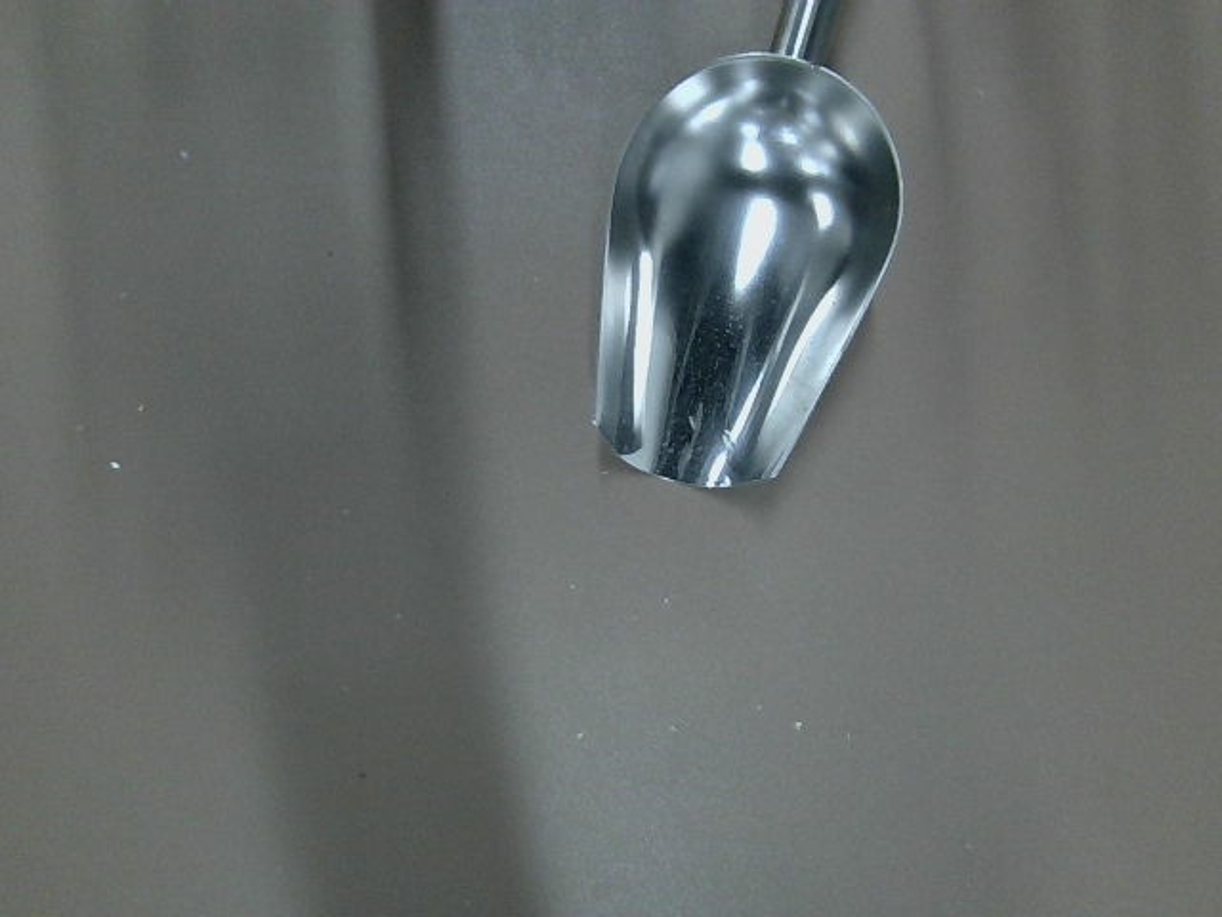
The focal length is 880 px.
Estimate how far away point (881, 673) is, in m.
0.337
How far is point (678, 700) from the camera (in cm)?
33.6
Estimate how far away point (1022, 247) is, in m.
0.335
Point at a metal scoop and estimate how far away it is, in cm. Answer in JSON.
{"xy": [753, 230], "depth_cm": 30.7}
